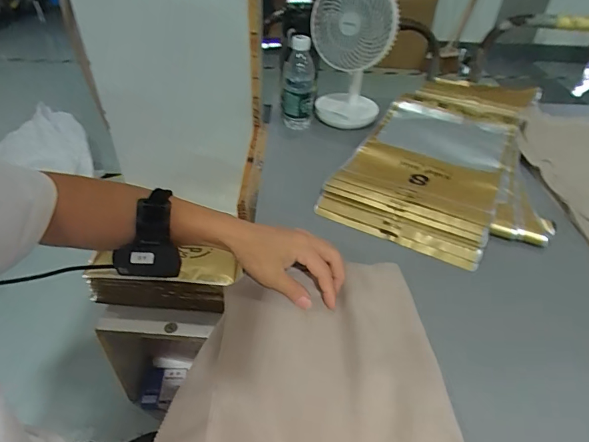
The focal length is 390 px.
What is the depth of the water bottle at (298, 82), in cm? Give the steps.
Edges: (301, 34), (295, 129)
Actual size ≈ 19.2 cm
Apparent size = √((301 - 295)² + (129 - 34)²) = 95 px
Depth = focal length × actual size / apparent size = 390 × 19.2 / 95 = 78.8 cm
